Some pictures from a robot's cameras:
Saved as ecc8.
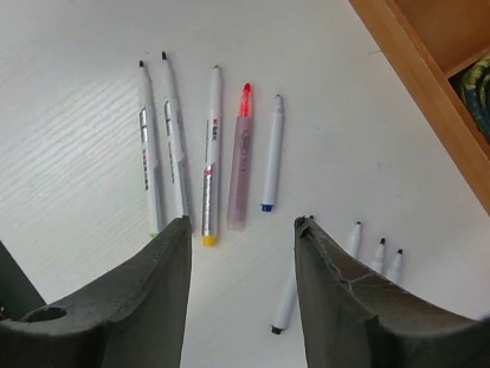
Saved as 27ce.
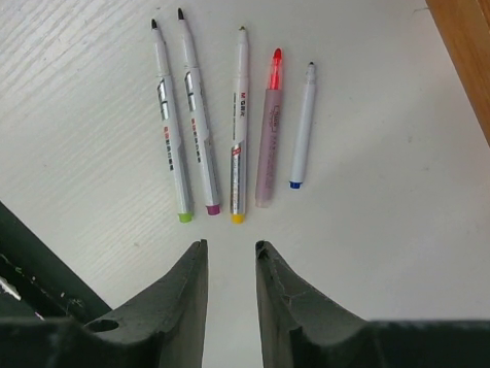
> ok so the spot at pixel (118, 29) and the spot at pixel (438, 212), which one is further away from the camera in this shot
The spot at pixel (438, 212).
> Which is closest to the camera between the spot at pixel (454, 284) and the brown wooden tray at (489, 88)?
The brown wooden tray at (489, 88).
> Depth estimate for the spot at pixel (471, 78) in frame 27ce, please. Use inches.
Approx. 10.4 in.
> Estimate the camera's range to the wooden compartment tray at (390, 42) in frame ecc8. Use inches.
Approx. 12.2 in.
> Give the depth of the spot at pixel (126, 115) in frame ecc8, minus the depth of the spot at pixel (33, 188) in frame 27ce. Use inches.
2.4 in.
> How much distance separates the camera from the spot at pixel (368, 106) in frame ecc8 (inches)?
Approx. 13.0 in.
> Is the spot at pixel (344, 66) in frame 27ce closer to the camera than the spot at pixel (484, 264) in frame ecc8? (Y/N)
Y.
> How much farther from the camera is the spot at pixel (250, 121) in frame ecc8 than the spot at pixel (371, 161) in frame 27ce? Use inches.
1.8 in.
